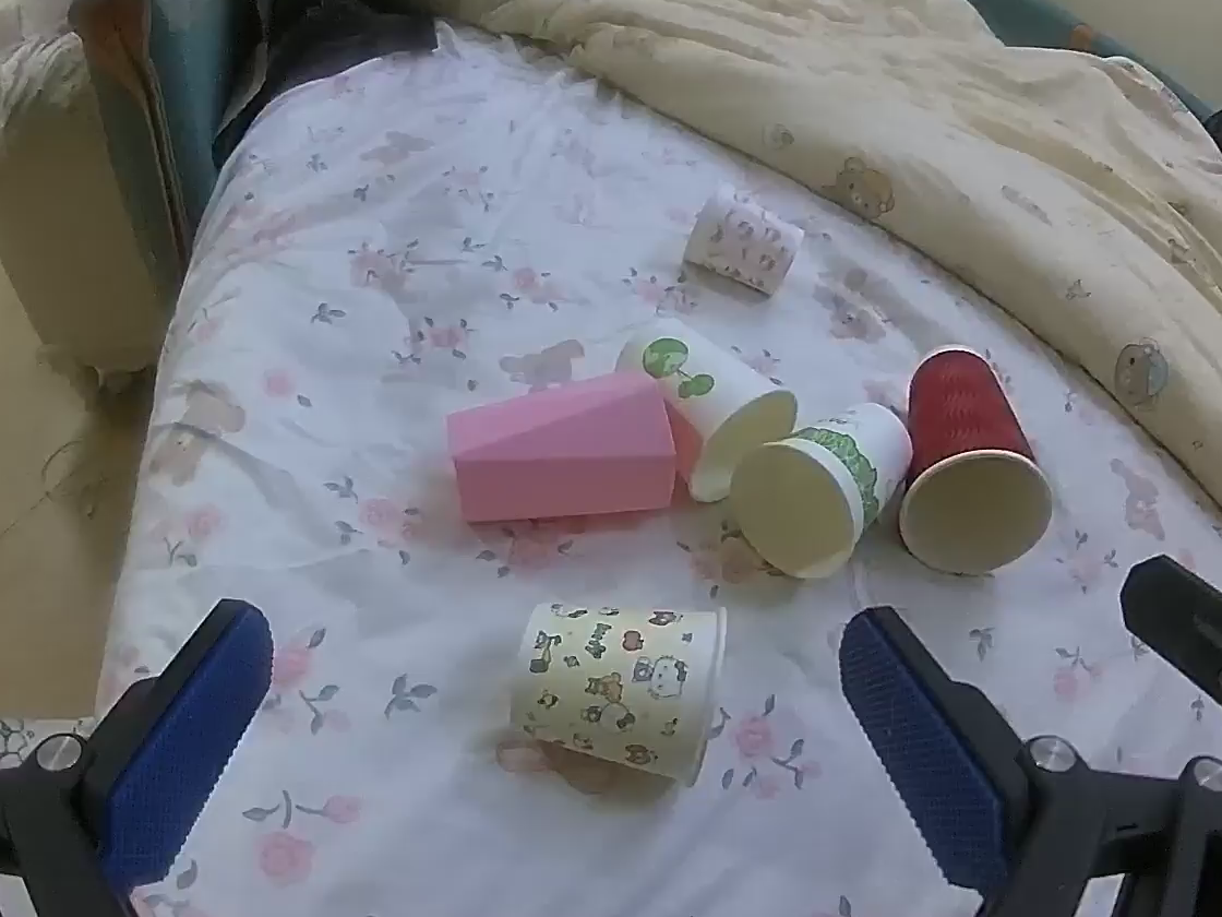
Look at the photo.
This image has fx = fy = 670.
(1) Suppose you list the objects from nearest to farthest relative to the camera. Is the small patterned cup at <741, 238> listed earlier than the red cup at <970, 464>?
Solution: no
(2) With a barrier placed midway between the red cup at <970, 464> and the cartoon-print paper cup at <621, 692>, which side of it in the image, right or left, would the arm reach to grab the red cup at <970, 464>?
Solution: right
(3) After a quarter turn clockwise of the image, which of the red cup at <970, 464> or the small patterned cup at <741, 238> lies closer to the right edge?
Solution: the small patterned cup
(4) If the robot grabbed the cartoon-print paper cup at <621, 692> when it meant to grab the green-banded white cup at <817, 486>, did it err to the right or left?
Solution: left
